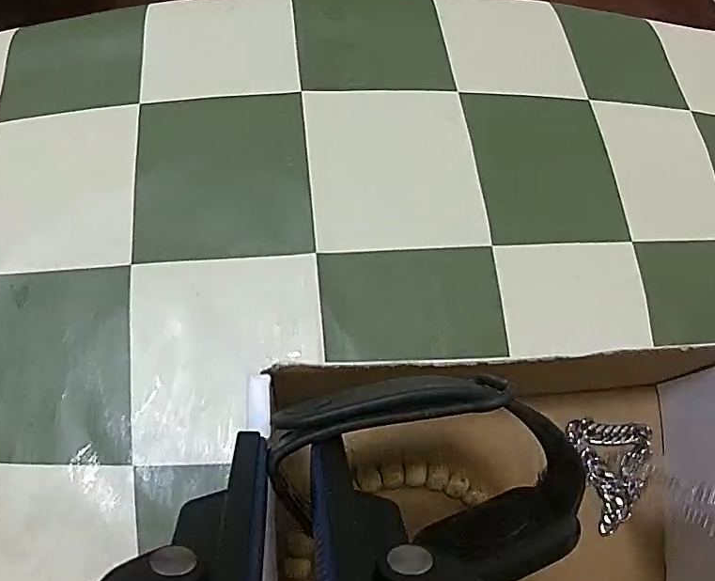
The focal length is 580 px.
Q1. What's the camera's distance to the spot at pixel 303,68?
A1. 10.1 inches

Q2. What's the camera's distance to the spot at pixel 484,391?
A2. 5.0 inches

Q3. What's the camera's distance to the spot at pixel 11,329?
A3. 8.0 inches

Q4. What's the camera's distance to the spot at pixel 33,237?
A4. 8.5 inches

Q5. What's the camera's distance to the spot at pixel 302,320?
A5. 8.7 inches

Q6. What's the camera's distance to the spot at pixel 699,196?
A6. 10.6 inches

